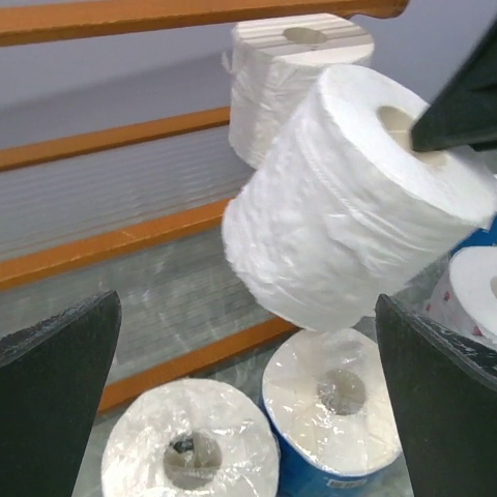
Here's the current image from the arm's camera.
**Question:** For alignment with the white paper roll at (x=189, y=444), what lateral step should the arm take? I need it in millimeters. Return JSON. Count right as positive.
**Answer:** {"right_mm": -40}

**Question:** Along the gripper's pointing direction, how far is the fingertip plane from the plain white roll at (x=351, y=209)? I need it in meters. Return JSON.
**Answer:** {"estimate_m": 0.049}

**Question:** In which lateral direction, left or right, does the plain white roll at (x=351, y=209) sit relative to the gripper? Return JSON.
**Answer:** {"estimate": "right"}

